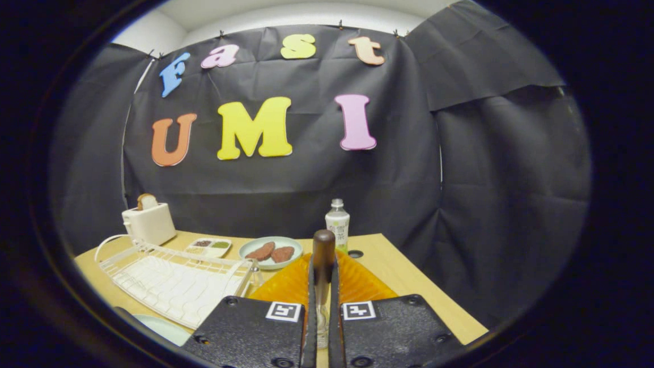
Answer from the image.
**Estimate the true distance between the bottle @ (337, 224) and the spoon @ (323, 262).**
33.9 cm

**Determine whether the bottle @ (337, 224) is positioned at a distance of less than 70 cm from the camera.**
yes

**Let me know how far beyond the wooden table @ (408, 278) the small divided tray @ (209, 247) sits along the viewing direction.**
14.9 cm

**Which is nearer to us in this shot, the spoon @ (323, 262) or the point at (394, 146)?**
the spoon @ (323, 262)

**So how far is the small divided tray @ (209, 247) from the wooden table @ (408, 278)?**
64.2 cm

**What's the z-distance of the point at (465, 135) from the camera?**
60.6 cm

